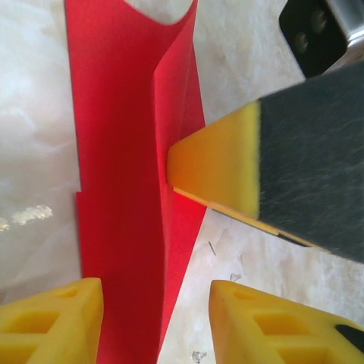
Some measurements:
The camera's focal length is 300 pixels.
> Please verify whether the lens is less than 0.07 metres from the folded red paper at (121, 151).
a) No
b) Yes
a
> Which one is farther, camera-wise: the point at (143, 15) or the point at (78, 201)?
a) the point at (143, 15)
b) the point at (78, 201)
a
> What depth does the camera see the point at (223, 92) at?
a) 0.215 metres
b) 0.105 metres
a
